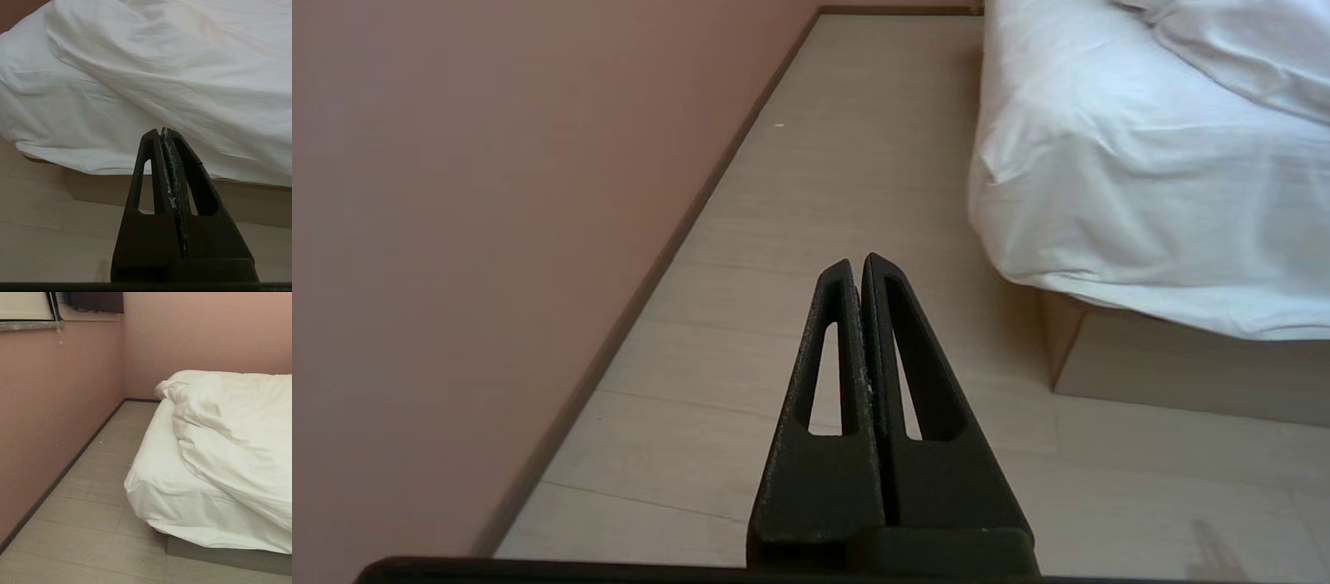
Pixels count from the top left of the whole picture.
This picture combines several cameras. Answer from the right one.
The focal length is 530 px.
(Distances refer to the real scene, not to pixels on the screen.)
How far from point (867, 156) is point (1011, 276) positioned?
0.975 m

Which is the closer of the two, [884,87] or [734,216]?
[734,216]

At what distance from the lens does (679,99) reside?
1.301m

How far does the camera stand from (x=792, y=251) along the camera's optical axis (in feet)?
4.387

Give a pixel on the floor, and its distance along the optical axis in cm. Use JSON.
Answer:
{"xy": [859, 163], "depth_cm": 162.5}

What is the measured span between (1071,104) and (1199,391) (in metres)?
0.599

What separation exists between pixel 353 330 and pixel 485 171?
0.280 metres

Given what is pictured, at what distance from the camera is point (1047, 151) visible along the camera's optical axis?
64.7 cm

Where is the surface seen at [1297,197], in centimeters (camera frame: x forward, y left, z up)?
(60.2, -55.8, 11.6)

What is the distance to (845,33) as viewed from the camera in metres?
2.483

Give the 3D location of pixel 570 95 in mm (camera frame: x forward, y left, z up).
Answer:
(913, 419, 352)

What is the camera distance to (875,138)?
1740mm

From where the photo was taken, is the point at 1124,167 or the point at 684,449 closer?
the point at 1124,167

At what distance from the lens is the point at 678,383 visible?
1.056 m

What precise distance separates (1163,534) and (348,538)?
109.5 centimetres

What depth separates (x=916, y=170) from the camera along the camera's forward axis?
1.585m

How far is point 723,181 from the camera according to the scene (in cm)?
158.6
